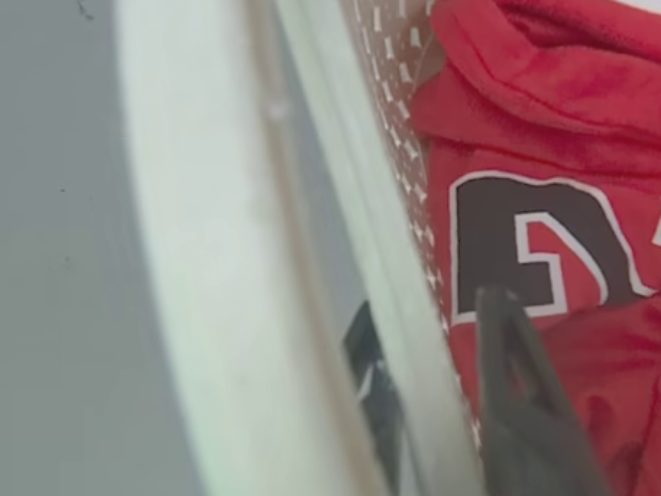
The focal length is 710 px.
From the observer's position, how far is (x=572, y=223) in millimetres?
222

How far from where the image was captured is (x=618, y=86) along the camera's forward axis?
21.6 centimetres

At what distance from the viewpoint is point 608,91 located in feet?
0.711

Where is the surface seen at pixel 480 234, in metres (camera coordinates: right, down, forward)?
(0.049, -0.004, 0.229)

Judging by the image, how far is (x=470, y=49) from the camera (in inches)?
8.80

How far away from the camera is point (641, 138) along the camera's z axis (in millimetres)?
218

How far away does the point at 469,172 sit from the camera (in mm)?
243

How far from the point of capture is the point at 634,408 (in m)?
0.219

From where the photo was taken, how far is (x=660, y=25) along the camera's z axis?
0.679 feet

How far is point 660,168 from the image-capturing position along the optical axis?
22.3cm
